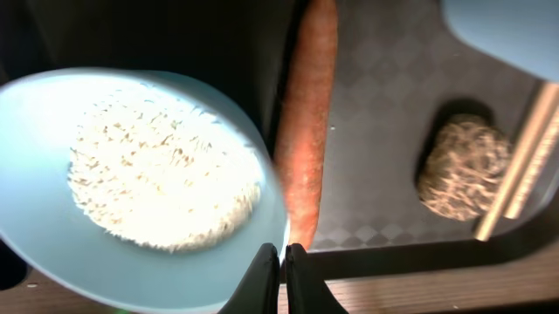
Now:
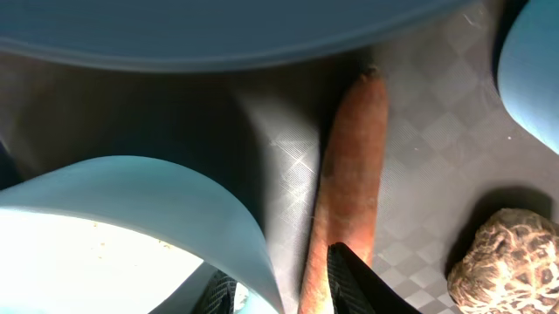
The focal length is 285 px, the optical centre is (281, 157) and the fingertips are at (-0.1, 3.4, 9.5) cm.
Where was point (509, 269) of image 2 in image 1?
[458, 157]
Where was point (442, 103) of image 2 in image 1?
[402, 27]
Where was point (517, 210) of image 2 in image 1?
[465, 114]
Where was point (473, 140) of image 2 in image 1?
[430, 58]
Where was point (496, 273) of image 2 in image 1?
[449, 162]
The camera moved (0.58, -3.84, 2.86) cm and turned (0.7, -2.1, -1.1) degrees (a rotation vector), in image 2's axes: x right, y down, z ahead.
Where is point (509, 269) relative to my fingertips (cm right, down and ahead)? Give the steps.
Match in image 1: (458, 157)
Lens distortion: small
Without the rotation = (458, 157) rotated by (-0.7, 2.1, 1.1) degrees = (473, 164)
Shift in y = 164 - 269 = -105 px
Pixels from centre = 164 - 157 = 7 px
Depth = (focal length * move down - pixels from centre * move ahead) / shift = (285 * (-3.84) - 7 * 2.86) / (-105) = (-1094.4 - 20.02) / (-105) = -1114.42 / (-105) = 10.6 cm
Right of the camera: about 8.6 cm
Down from the camera: about 4.3 cm
Offset = (right, down, depth) - fingertips = (8.6, 4.3, 10.6) - (-0.1, 3.4, 9.5) = (8.7, 0.9, 1.1) cm
Between the fingers? no
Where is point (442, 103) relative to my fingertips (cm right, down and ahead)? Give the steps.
Match in image 1: (402, 27)
Lens distortion: small
Without the rotation = (402, 27) rotated by (-0.7, 2.1, 1.1) degrees = (416, 32)
Shift in y = 32 - 103 = -71 px
Pixels from centre = 32 - 157 = -125 px
Depth = (focal length * move down - pixels from centre * move ahead) / shift = (285 * (-3.84) - (-125) * 2.86) / (-71) = (-1094.4 - (-357.5)) / (-71) = -736.9 / (-71) = 10.4 cm
Right of the camera = (x - centre x) * depth / focal length = (442 - 281) * 10.4 / 285 = 5.9 cm
Down from the camera = (y - centre y) * depth / focal length = (103 - 157) * 10.4 / 285 = -2.0 cm
Offset = (right, down, depth) - fingertips = (5.9, -2.0, 10.4) - (-0.1, 3.4, 9.5) = (6.0, -5.4, 0.9) cm
Between the fingers? no
